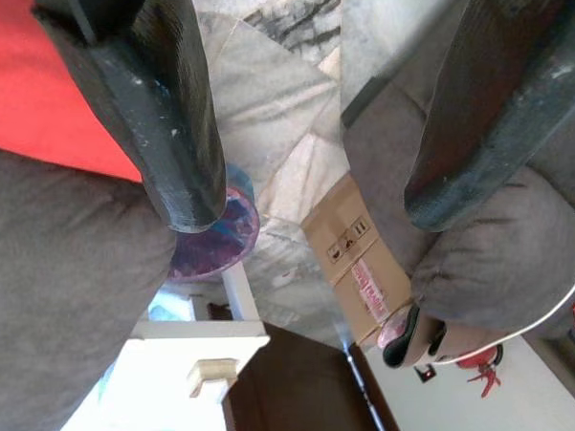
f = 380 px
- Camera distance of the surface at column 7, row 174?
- roughly 28.0 centimeters
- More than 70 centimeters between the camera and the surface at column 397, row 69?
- yes
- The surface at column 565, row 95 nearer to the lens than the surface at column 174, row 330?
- yes
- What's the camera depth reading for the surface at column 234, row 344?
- roughly 92.6 centimeters
